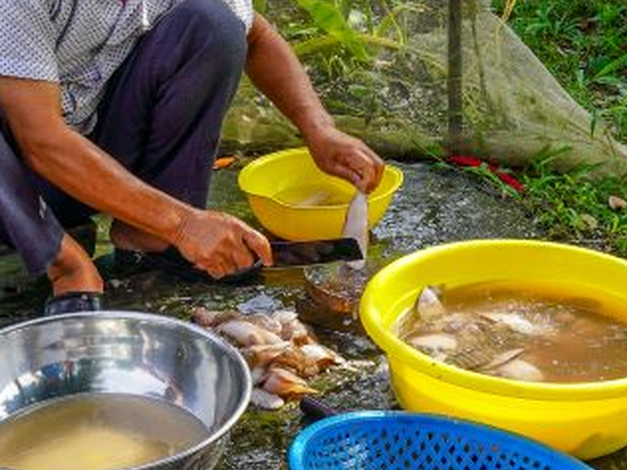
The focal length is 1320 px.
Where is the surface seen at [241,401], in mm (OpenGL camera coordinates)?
(-168, -384, -3025)

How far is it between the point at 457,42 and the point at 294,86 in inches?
28.8

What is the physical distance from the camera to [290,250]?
3.49 meters

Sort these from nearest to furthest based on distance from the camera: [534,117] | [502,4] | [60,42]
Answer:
1. [60,42]
2. [534,117]
3. [502,4]

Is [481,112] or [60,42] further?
[481,112]

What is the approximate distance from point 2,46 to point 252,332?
3.23 ft

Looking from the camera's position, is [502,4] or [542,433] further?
[502,4]

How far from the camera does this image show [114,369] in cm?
338

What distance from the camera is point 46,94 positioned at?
3453 millimetres

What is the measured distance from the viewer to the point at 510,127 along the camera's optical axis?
460 cm

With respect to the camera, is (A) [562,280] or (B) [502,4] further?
(B) [502,4]

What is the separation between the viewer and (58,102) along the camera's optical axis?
348 cm

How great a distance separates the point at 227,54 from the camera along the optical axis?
3.74 m

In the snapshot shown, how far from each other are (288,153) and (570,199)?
0.97 meters

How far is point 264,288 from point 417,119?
3.43 feet

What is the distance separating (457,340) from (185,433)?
726 millimetres

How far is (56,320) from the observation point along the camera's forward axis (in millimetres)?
3308

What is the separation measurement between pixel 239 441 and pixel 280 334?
1.42 ft

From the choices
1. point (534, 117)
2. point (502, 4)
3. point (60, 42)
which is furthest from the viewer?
point (502, 4)

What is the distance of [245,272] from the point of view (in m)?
3.64

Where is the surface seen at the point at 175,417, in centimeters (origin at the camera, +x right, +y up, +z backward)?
(-35, -46, -329)

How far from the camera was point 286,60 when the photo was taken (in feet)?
13.2

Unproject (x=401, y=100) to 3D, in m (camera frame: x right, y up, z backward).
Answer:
(0.31, 0.47, -4.69)
